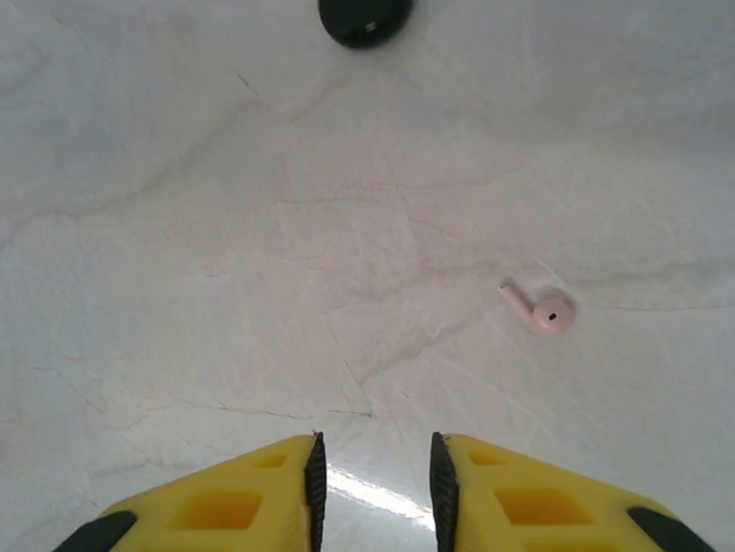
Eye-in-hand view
Q1. Which is farther from the spot the photo was taken from, the spot at (x=228, y=124) or the loose pink earbud @ (x=549, y=311)? Answer in a sentence.
A1. Between the spot at (x=228, y=124) and the loose pink earbud @ (x=549, y=311), the one lying at greater depth is the spot at (x=228, y=124).

Q2. dist the spot at (x=228, y=124) to the loose pink earbud @ (x=549, y=311)? Answer in a sentence.
A2. The direct distance between the spot at (x=228, y=124) and the loose pink earbud @ (x=549, y=311) works out to 20.9cm.

Q3. How far away does the spot at (x=673, y=360) sit from the point where this was shot? Answer in a sentence.
A3. From where the picture was taken, the spot at (x=673, y=360) is about 18.9cm away.

Q4. camera to the spot at (x=50, y=508) distance pls
Answer in a sentence.
A4. The range from the camera to the spot at (x=50, y=508) is 36.2cm.

Q5. How far does the spot at (x=40, y=31) sit from the spot at (x=50, y=508)? Answer in a sentence.
A5. The distance from the spot at (x=50, y=508) to the spot at (x=40, y=31) is 36.2cm.

Q6. I'm trying to figure out if the spot at (x=722, y=213) or the spot at (x=40, y=31) is closer to the camera. Which? Answer in a sentence.
A6. When the spot at (x=722, y=213) and the spot at (x=40, y=31) are compared by distance to the camera, the closer is the spot at (x=722, y=213).

Q7. Depth to the spot at (x=319, y=321), please. Tell me briefly.
A7. From the lens, the spot at (x=319, y=321) is about 25.9cm away.

